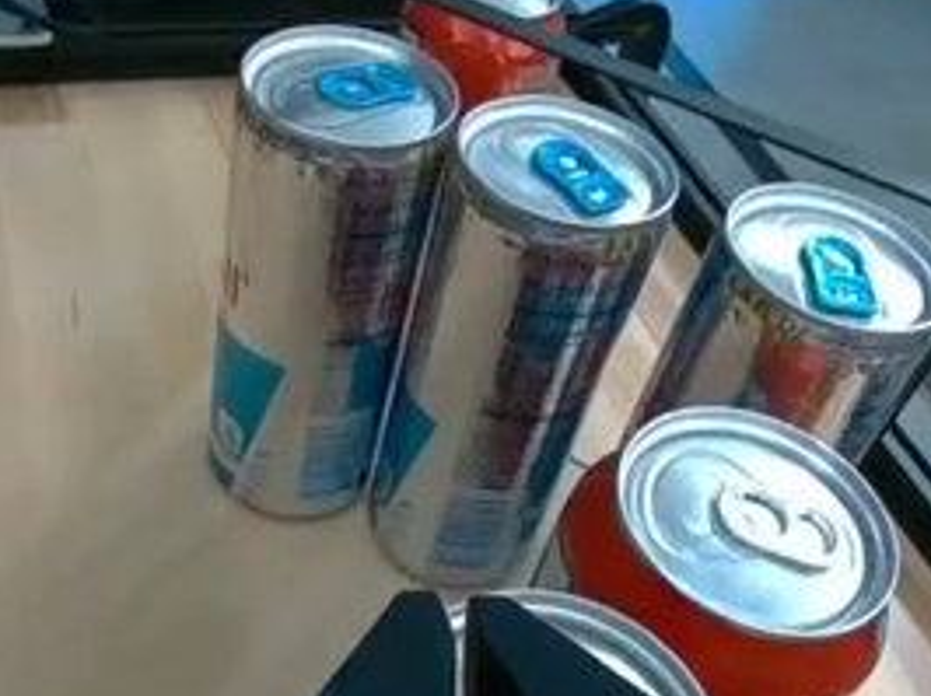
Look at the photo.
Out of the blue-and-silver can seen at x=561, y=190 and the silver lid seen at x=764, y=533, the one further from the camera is the blue-and-silver can.
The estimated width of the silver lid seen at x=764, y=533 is 5.4 cm.
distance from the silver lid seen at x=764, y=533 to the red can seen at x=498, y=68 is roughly 28.0 cm
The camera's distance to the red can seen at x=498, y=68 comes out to 43.6 cm.
